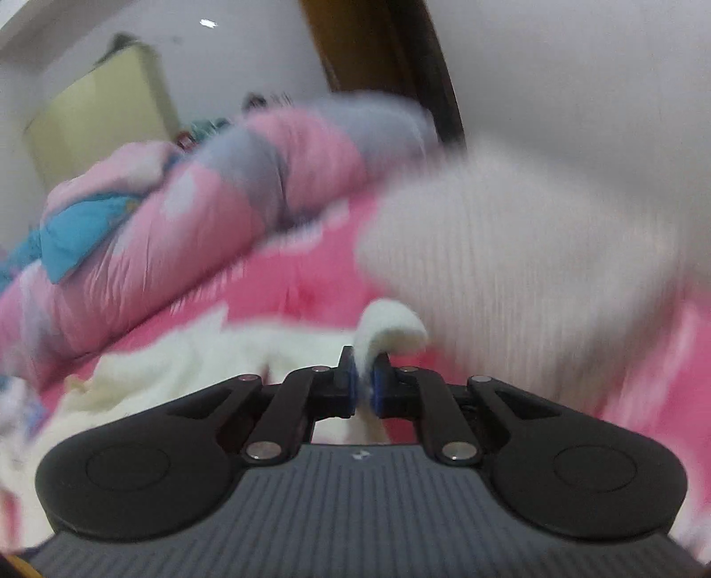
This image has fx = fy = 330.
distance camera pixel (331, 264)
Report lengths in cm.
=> 51.6 centimetres.
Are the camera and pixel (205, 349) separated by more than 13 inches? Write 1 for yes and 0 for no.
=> 1
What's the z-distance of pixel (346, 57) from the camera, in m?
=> 1.703 metres.
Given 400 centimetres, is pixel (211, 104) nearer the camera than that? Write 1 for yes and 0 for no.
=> 1
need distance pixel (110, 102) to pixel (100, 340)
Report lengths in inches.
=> 72.9 inches.
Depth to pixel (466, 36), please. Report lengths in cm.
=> 114.8 centimetres.
